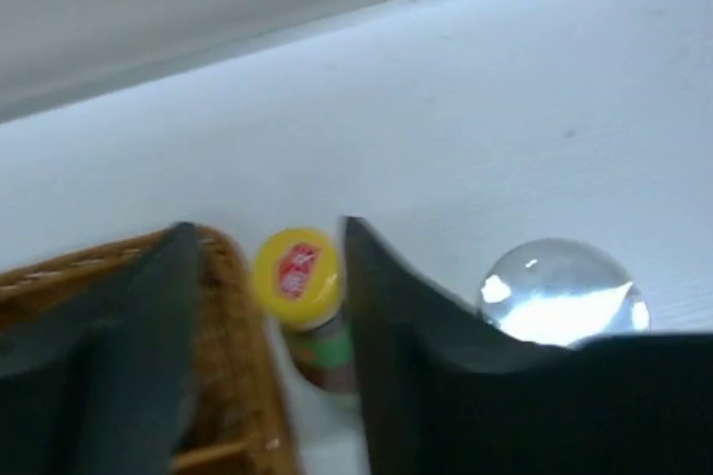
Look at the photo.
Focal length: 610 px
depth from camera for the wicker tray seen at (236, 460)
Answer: 30.9 cm
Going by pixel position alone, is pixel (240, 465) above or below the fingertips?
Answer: Below
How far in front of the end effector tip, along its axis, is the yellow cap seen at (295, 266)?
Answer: 2.0 cm
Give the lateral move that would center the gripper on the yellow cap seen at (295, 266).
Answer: Right: 0.7 cm
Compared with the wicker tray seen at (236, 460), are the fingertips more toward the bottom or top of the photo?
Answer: Top
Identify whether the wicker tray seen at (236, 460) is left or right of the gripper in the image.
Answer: Left
